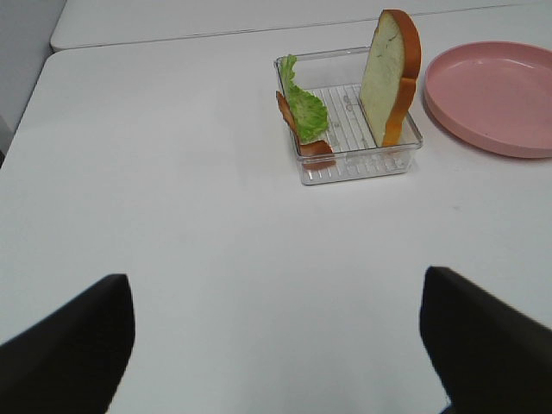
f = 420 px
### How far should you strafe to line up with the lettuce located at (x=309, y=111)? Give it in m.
Right 0.05 metres

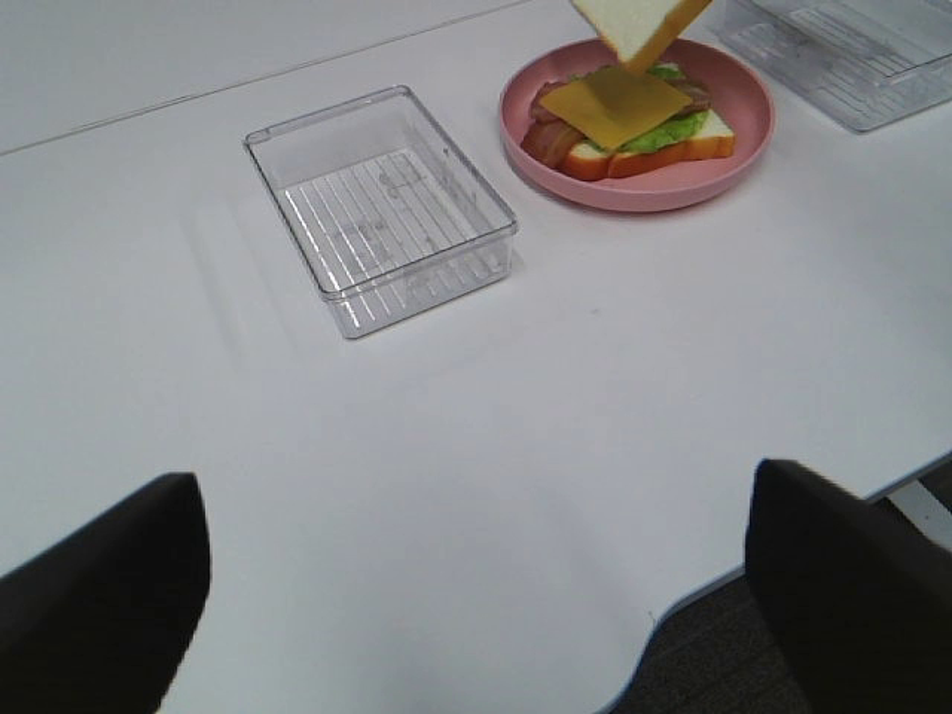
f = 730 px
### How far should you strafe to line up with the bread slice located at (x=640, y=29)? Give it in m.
Right 0.11 metres

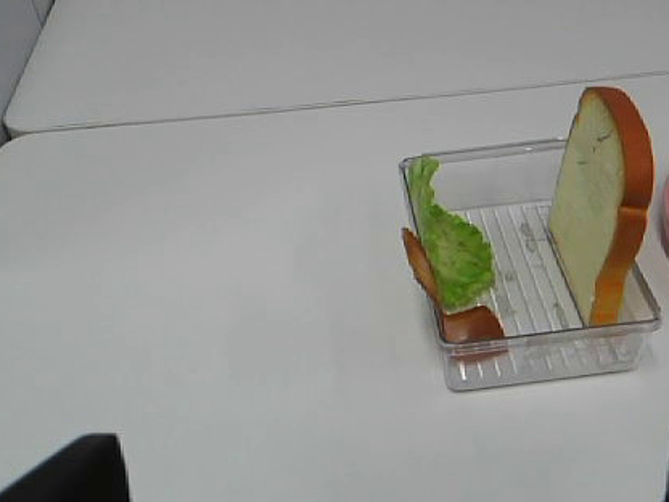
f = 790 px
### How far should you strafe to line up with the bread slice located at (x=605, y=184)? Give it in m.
Right 0.13 metres

